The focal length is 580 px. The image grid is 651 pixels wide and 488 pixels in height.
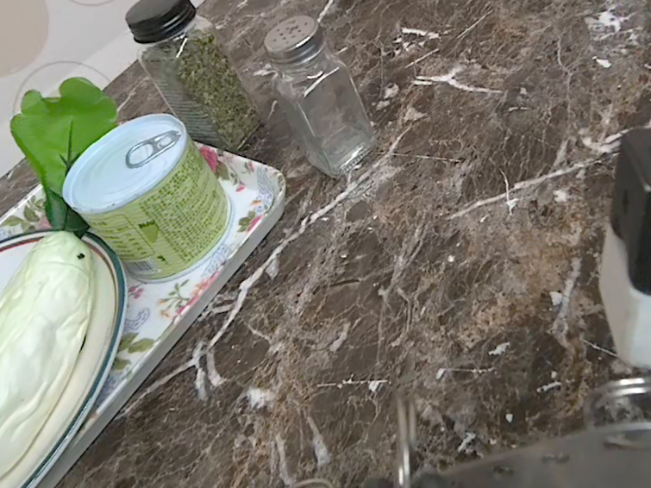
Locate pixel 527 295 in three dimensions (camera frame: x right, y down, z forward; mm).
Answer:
(98, 23, 271)

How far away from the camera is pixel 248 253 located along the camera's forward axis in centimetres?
35.6

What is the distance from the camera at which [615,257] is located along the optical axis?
4.85 inches

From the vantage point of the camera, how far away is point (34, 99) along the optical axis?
35.0 cm

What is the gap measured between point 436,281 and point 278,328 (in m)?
0.087

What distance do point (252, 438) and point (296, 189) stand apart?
0.154m

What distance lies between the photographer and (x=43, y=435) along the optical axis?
0.296 m

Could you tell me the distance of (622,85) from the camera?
32.9 cm

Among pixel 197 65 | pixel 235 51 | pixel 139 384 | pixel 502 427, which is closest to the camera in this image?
pixel 502 427

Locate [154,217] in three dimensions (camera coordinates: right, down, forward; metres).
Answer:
(-0.092, -0.015, 0.334)

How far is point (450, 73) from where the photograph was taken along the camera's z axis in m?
0.399

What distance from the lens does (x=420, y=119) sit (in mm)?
380

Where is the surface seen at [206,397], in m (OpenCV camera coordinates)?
(-0.057, 0.070, 0.307)

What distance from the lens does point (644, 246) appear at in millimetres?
108

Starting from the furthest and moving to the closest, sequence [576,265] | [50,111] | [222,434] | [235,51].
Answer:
[235,51] > [50,111] > [222,434] > [576,265]

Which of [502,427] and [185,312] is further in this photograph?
[185,312]

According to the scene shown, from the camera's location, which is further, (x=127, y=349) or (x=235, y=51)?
(x=235, y=51)

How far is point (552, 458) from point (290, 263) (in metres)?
0.240

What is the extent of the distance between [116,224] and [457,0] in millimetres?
310

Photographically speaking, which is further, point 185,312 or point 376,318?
point 185,312

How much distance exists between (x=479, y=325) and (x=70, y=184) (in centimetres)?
24.2

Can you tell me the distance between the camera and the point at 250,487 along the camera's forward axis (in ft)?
0.882

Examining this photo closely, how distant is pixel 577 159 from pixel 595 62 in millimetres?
86
